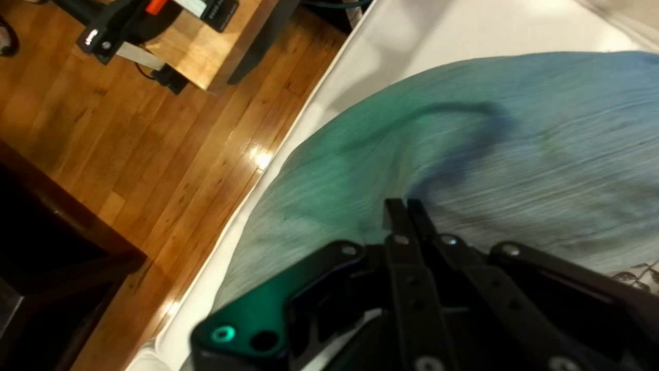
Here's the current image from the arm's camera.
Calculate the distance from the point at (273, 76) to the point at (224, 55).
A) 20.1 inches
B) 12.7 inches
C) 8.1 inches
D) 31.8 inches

D)

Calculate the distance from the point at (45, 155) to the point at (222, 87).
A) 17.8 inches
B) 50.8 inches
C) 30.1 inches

B)

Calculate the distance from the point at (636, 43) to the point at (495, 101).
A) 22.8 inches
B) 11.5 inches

A)

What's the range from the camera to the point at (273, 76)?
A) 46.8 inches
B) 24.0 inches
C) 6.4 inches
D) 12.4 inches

A)

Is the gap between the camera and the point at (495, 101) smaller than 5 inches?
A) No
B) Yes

A)

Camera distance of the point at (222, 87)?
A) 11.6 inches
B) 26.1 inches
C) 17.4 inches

C)

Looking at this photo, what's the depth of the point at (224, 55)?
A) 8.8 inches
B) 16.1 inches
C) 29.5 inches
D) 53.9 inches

B)

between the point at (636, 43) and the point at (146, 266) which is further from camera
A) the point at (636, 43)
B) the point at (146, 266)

B)

